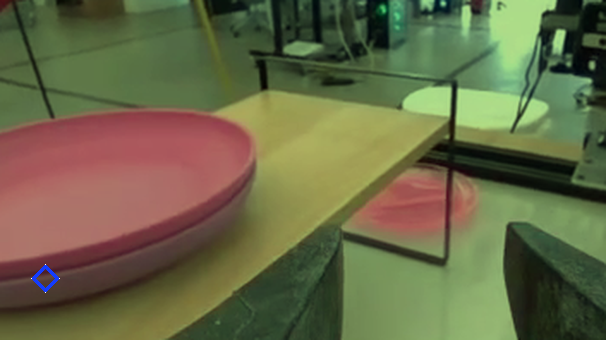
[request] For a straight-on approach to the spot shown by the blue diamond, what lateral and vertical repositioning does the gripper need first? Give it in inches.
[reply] The move is 5.5 inches left and 2.5 inches down.
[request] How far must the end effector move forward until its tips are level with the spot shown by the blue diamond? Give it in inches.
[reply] 3.7 inches along the approach axis.
